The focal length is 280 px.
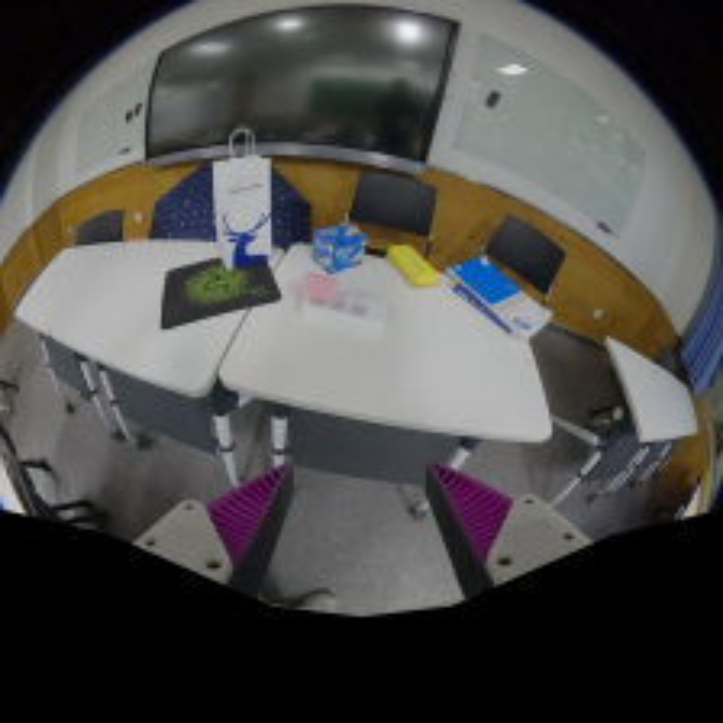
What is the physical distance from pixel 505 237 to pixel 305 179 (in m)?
1.233

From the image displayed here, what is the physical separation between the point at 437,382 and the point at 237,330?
42.3 centimetres

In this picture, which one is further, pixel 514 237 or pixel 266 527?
pixel 514 237

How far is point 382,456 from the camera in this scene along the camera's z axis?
77.1 cm

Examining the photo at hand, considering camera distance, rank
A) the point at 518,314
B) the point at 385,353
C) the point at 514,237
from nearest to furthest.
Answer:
the point at 385,353 → the point at 518,314 → the point at 514,237

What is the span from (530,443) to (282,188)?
6.584ft

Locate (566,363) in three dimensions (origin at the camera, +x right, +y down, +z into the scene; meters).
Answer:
(1.764, 0.025, 1.962)

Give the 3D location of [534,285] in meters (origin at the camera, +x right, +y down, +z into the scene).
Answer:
(0.973, -0.421, 1.339)

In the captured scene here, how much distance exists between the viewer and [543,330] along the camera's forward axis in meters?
2.159

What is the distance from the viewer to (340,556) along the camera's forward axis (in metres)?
0.935

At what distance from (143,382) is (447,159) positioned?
177.3 cm

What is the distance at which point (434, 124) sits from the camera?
3.355ft

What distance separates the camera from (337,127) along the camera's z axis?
1.099m

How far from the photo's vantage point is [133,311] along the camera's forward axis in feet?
1.697

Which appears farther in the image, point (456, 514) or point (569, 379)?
point (569, 379)

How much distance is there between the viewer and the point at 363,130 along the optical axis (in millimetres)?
1107

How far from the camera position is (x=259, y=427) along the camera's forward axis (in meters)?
1.226

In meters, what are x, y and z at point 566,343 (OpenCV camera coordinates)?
(1.926, -0.155, 2.138)

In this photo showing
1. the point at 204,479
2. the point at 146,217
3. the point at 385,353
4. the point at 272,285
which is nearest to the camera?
the point at 385,353

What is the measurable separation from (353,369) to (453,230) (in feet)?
4.989

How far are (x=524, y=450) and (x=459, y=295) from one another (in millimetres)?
1176

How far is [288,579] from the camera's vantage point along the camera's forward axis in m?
0.831

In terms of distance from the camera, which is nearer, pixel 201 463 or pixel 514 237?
pixel 201 463
